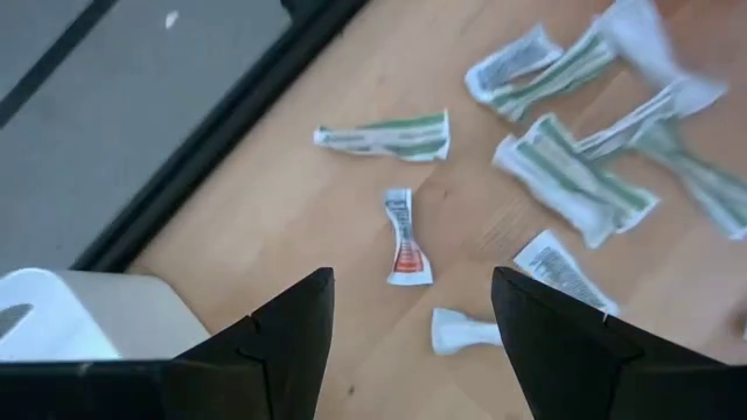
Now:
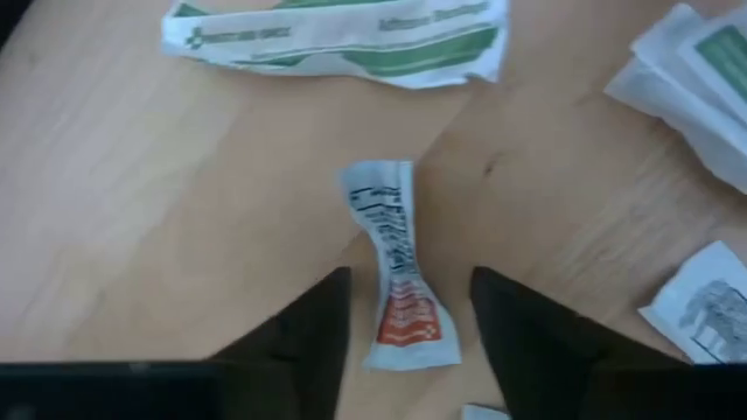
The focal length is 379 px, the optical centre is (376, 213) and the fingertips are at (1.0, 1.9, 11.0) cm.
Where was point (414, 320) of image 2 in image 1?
[411, 261]
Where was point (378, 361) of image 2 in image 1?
[394, 279]
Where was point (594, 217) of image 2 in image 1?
[492, 217]
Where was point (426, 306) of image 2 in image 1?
[417, 255]
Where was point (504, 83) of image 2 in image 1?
[449, 160]
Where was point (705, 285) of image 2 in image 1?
[542, 249]
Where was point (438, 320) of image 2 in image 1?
[422, 261]
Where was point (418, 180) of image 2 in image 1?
[414, 199]
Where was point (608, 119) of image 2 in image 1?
[495, 176]
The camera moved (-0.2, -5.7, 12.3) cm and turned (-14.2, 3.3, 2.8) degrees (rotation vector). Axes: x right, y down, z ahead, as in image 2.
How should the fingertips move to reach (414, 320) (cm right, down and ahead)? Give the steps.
In image 1: (411, 261)
Lens distortion: small
With the camera's turn undone = (411, 261) rotated by (14.2, -3.3, -2.8) degrees = (389, 165)
Parallax in y = 165 - 320 = -155 px
Pixels from centre = 165 - 213 = -48 px
Depth = (focal length * move down - pixels from centre * move ahead) / parallax = (379 * (-5.7) - (-48) * 12.3) / (-155) = (-2160.3 - (-590.4)) / (-155) = -1569.9 / (-155) = 10.1 cm
Right of the camera = (x - centre x) * depth / focal length = (414 - 376) * 10.1 / 379 = 1.0 cm
Down from the camera = (y - centre y) * depth / focal length = (320 - 213) * 10.1 / 379 = 2.9 cm
From the fingertips = (right, down, depth) - fingertips = (1.0, 2.9, 10.1) - (1.0, 1.9, 11.0) = (0.0, 1.0, -0.9) cm
Would closing now pinch that exact spot? yes
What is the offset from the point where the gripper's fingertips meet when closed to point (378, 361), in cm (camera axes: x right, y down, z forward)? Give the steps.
In image 1: (394, 279)
Lens distortion: small
With the camera's turn undone = (394, 279) rotated by (14.2, -3.3, -2.8) degrees = (373, 184)
Parallax in y = 184 - 361 = -177 px
Pixels from centre = 184 - 213 = -29 px
Depth = (focal length * move down - pixels from centre * move ahead) / parallax = (379 * (-5.7) - (-29) * 12.3) / (-177) = (-2160.3 - (-356.7)) / (-177) = -1803.6 / (-177) = 10.2 cm
Right of the camera = (x - centre x) * depth / focal length = (378 - 376) * 10.2 / 379 = 0.1 cm
Down from the camera = (y - centre y) * depth / focal length = (361 - 213) * 10.2 / 379 = 4.0 cm
From the fingertips = (right, down, depth) - fingertips = (0.1, 4.0, 10.2) - (1.0, 1.9, 11.0) = (-0.9, 2.1, -0.8) cm
Would closing now pinch that exact spot? maybe
